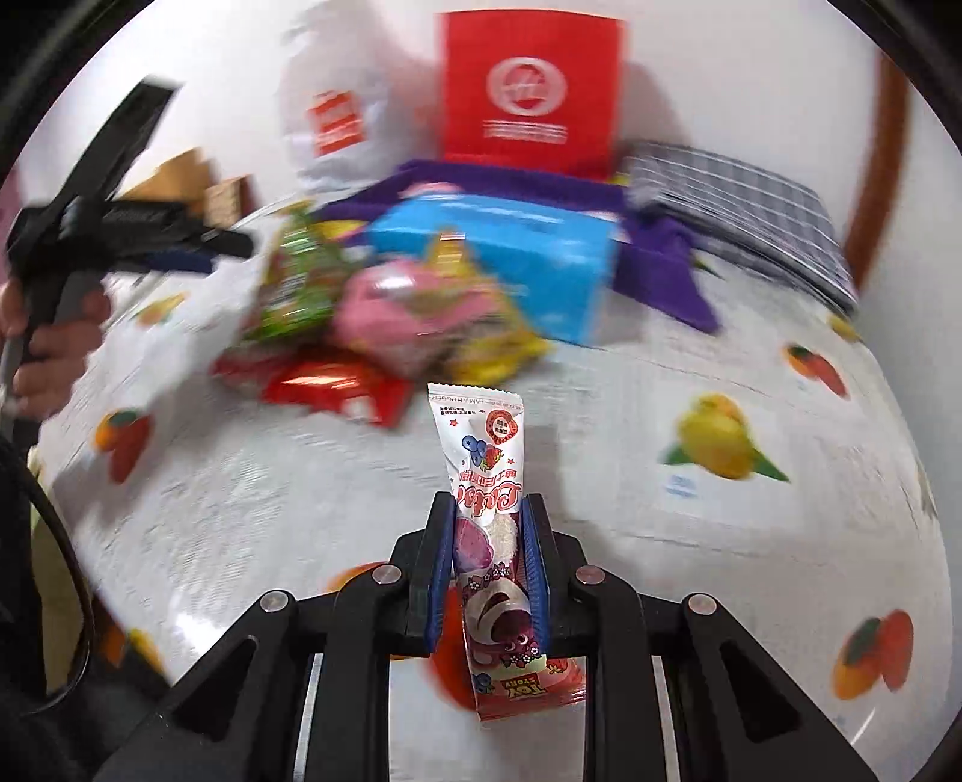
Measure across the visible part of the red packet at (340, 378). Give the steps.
Real size ≈ 3.0 cm
Edges: (333, 412), (346, 352)
Size in the image = √((346 − 333)² + (412 − 352)²) = 61 px
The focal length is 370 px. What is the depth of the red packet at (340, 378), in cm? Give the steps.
Distance = focal length × real size / size in the image = 370 × 3.0 / 61 = 18.2 cm
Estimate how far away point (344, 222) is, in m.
0.269
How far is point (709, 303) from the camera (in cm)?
24.7
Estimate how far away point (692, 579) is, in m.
0.127
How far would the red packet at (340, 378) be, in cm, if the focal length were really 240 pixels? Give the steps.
Distance = focal length × real size / size in the image = 240 × 3.0 / 61 = 11.8 cm
